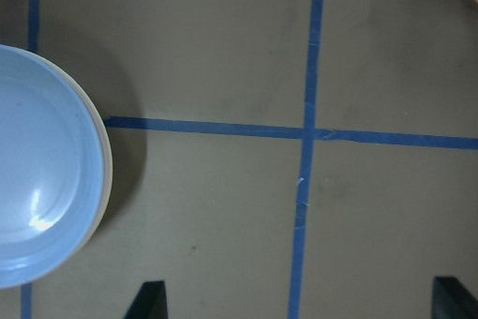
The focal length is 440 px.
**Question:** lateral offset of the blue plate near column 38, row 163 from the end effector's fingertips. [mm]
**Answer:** left by 212

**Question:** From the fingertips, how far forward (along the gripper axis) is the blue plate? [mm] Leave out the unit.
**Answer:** 226

